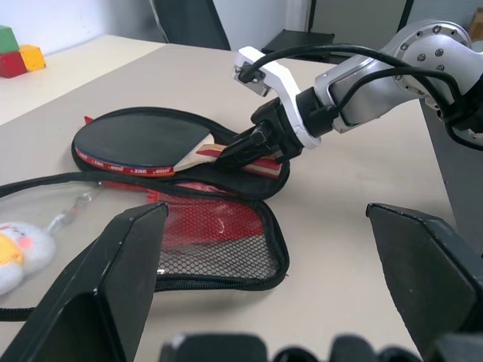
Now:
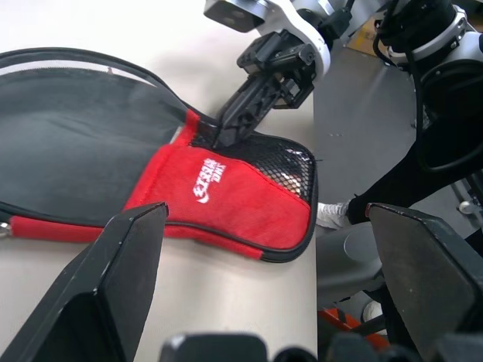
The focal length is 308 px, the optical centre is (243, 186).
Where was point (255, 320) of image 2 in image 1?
out of view
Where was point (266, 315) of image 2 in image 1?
out of view
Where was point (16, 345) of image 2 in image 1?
on the gripper
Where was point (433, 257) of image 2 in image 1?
on the gripper
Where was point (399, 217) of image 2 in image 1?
on the gripper
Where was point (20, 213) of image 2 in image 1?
hidden
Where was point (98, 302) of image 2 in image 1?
on the gripper
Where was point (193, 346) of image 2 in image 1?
on the gripper
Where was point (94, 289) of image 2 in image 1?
on the gripper
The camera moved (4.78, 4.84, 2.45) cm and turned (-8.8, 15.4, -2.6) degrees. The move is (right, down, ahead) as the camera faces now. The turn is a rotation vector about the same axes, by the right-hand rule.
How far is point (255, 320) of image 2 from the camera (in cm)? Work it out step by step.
In image 1: out of view, so can't triangulate
Depth ≈ 18.8 cm
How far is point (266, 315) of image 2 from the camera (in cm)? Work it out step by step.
In image 1: out of view, so can't triangulate
Depth ≈ 19.1 cm
